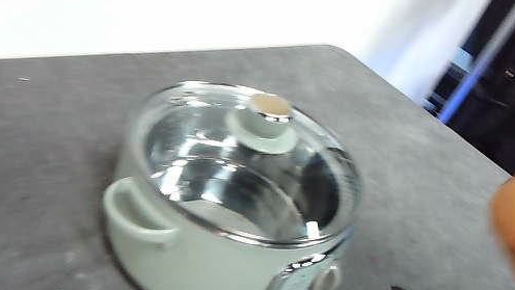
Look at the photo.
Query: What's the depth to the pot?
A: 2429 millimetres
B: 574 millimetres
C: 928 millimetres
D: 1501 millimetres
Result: B
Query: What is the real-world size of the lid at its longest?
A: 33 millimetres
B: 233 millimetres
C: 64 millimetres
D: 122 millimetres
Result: B
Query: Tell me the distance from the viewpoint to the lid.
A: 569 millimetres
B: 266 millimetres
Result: A
